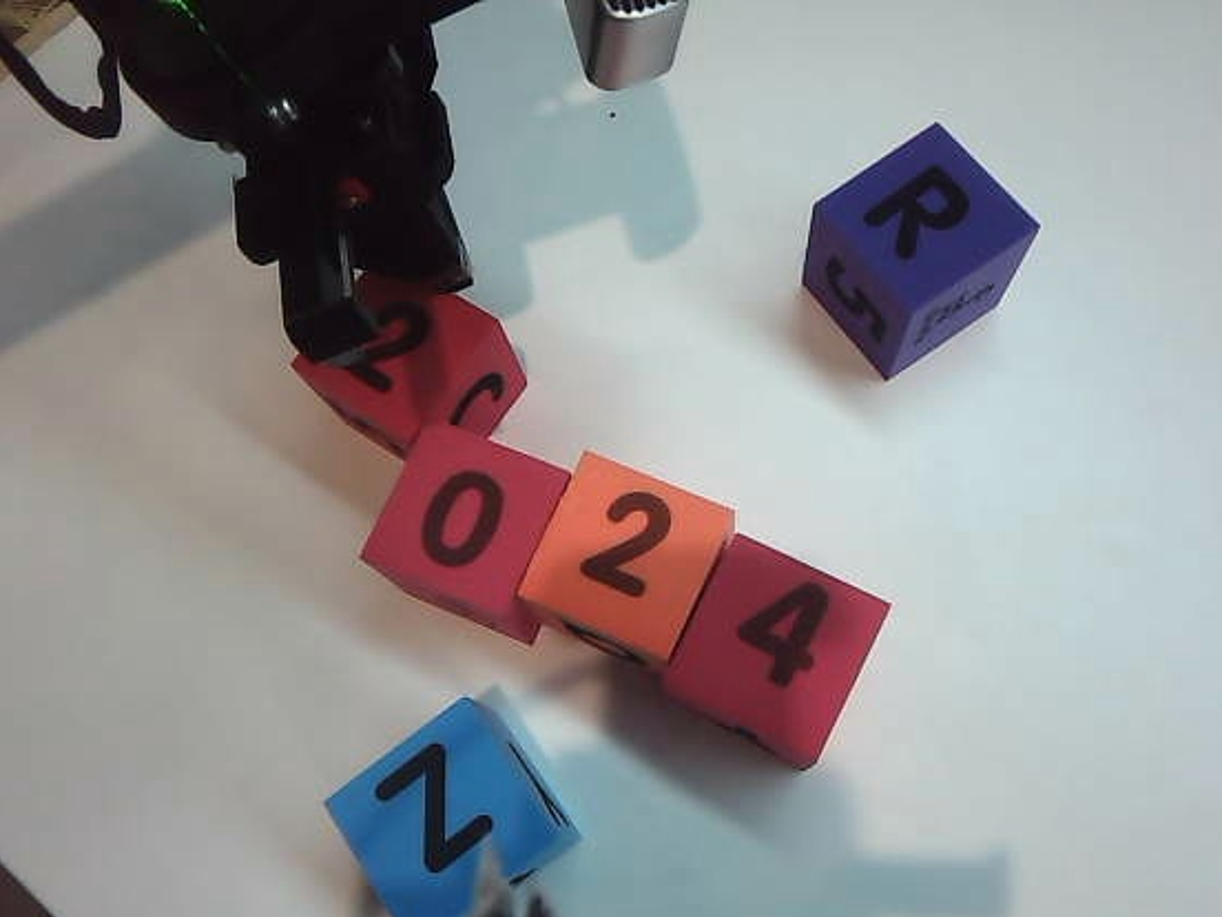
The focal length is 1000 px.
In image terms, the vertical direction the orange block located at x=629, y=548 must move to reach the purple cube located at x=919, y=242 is up.
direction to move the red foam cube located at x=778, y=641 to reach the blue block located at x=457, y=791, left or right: left
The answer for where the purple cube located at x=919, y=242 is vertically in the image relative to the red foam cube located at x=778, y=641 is up.
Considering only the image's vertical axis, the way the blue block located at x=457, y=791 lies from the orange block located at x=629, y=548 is down.
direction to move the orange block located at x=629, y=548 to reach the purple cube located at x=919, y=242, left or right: right
